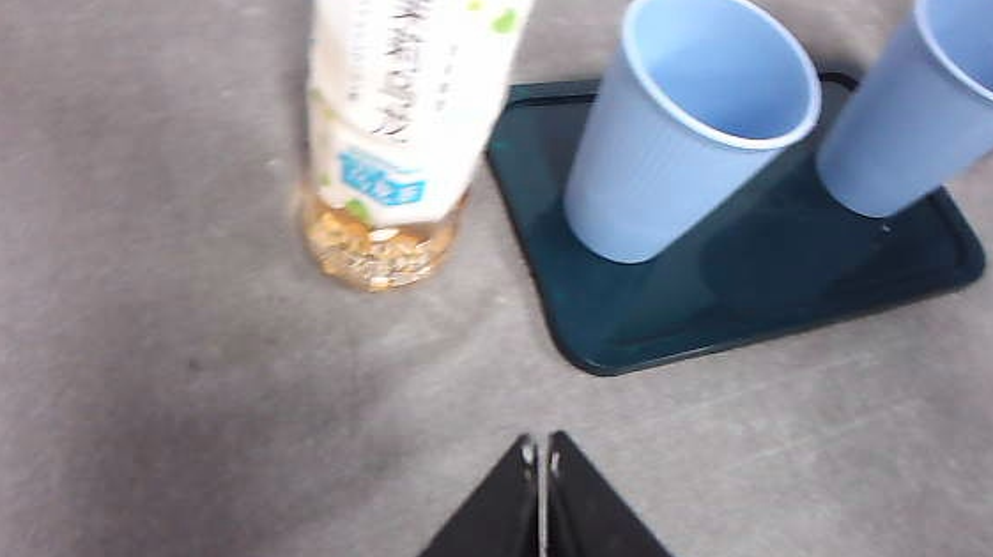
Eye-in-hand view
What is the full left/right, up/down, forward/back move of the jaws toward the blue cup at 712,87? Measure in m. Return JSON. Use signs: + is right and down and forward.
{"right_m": 0.077, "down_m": -0.019, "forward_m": 0.270}
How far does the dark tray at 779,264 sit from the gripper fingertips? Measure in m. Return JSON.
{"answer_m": 0.329}
